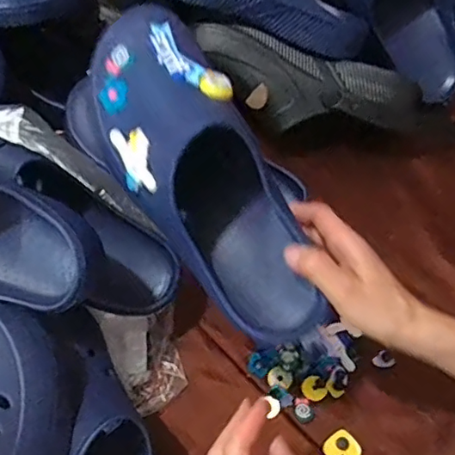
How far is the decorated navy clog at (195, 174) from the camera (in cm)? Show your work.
Edge pixels: (124, 13), (287, 344)
Physical size ≈ 27.6 cm
Apparent size = √((287 − 124)² + (344 − 13)²) = 369 px
Focal length ≈ 560 px
Distance from the camera = focal length × physical size / apparent size = 560 × 27.6 / 369 = 41.9 cm
